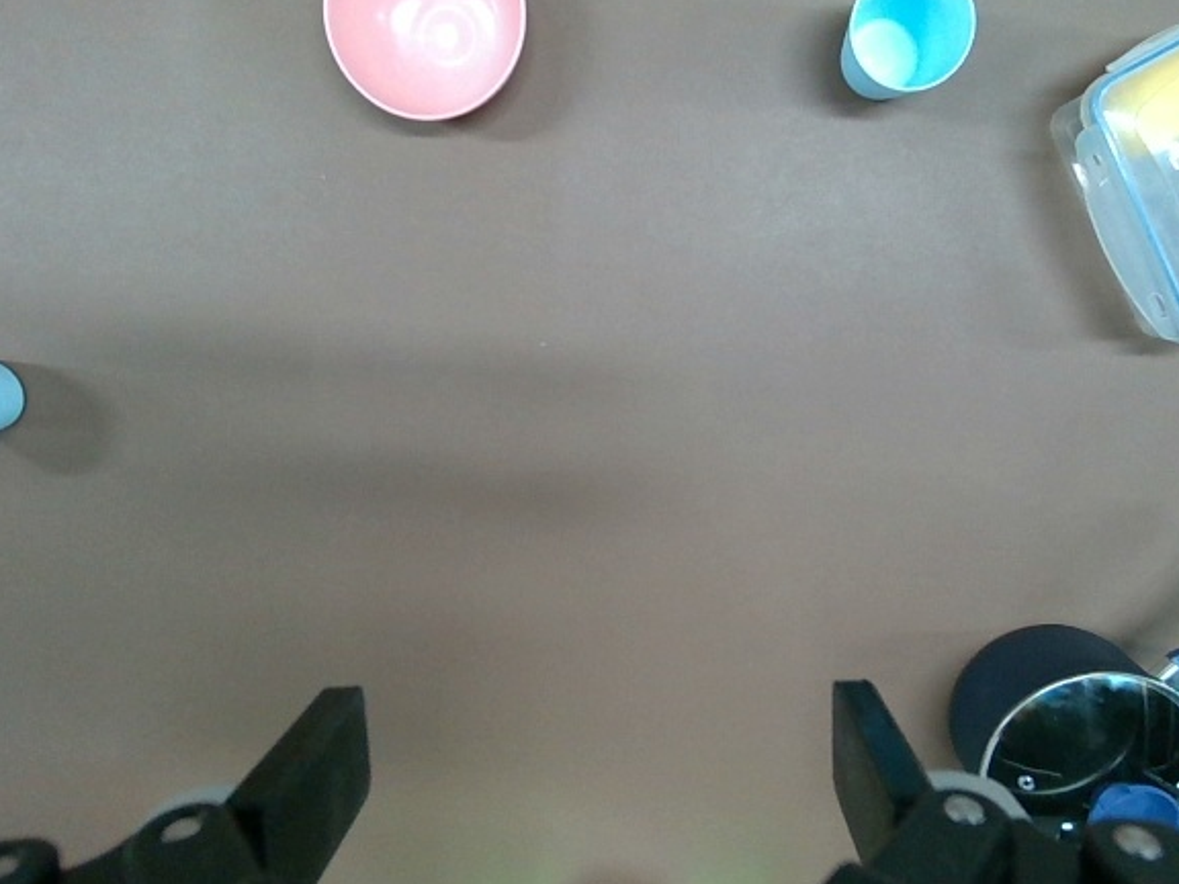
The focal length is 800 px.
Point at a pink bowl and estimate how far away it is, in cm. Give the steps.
Position in the image: (426, 13)
Endpoints: (324, 15), (525, 15)
Size in the image = 525 - 324 = 201 px
True size ~ 13.5 cm
Depth = focal length * true size / size in the image = 800 * 13.5 / 201 = 53.7 cm
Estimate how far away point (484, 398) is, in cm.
61.6
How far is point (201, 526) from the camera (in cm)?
64.4
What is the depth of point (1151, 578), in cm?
63.0
